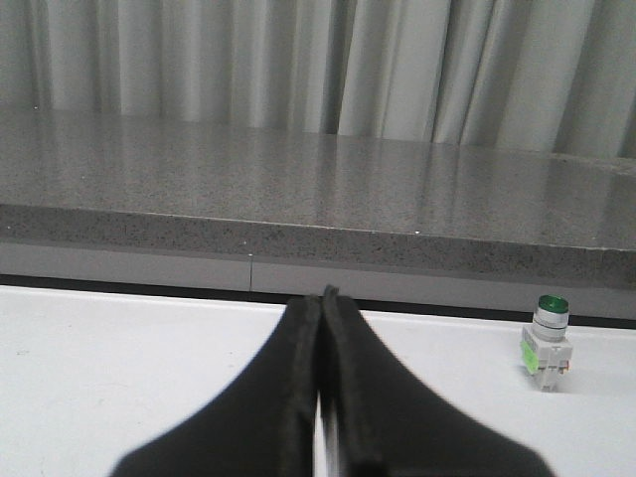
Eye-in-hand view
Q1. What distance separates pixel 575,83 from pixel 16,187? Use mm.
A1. 1108

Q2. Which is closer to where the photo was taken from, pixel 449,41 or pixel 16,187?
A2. pixel 16,187

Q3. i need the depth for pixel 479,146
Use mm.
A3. 1115

